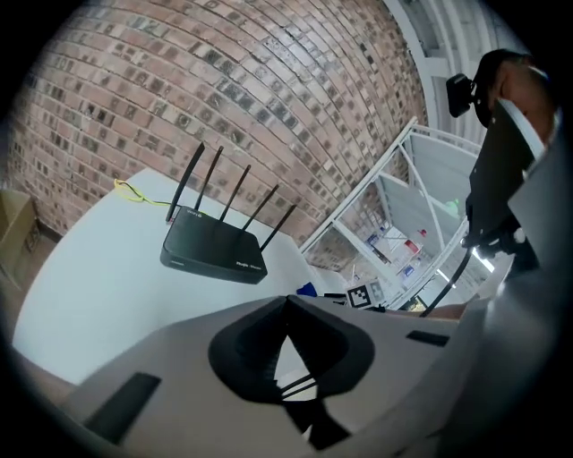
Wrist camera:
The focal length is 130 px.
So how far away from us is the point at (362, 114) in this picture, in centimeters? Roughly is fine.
55 cm, roughly.

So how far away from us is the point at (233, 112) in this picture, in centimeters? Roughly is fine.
Looks like 38 cm.

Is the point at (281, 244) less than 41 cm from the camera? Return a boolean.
false

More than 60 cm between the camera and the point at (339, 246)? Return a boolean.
true

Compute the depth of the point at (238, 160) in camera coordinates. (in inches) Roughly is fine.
Somewhere near 20 in.

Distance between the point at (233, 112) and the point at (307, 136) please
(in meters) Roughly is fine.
About 0.33 m apart.

